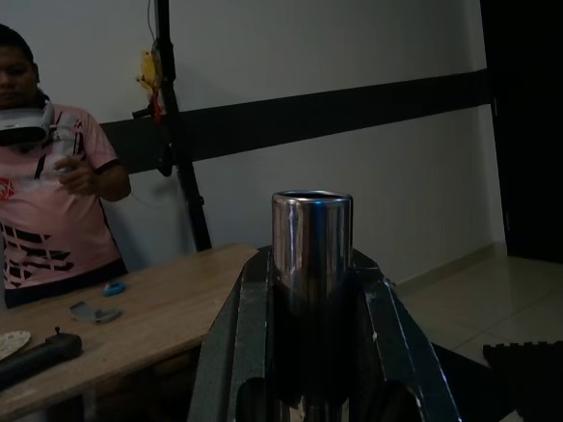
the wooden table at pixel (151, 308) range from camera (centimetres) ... 77
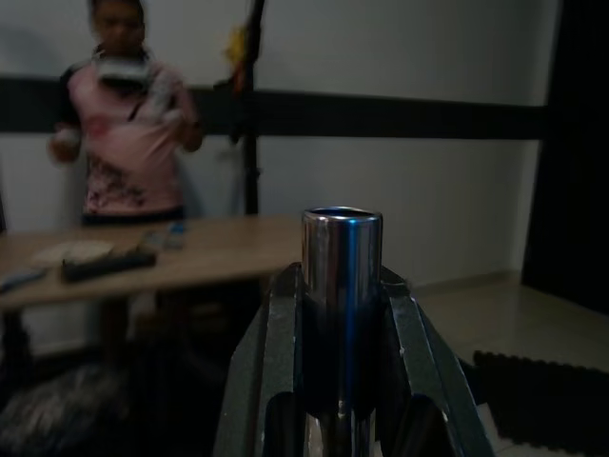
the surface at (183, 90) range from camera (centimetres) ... 118
